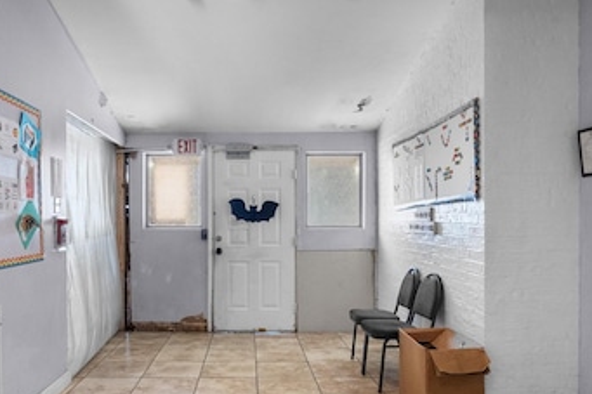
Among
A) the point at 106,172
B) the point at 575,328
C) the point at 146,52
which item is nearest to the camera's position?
the point at 575,328

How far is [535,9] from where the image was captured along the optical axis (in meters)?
2.90

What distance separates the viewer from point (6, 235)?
247cm

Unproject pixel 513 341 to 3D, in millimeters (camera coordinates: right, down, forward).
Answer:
(1211, 819, 2832)

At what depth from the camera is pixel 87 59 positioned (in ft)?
12.1

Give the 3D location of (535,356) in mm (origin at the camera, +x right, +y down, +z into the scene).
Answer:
(1341, 909, 2846)

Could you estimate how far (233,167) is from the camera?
5.13 meters

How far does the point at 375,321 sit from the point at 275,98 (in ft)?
7.05

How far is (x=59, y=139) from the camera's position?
10.6 ft

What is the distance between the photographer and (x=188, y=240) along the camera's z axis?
5071 millimetres

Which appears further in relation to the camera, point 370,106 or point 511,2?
point 370,106

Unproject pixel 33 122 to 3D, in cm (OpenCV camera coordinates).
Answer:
(-158, -45, 281)

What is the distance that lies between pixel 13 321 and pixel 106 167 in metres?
2.31

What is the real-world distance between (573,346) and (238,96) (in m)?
3.11

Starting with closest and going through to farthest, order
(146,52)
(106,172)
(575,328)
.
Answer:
(575,328) → (146,52) → (106,172)

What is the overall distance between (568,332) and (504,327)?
0.36m

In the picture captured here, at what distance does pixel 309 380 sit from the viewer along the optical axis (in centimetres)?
353

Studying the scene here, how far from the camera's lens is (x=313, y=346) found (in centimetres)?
454

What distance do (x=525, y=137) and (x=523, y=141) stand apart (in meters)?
0.02

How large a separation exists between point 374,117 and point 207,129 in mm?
1714

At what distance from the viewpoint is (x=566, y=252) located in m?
2.87

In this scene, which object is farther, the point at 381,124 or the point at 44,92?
the point at 381,124
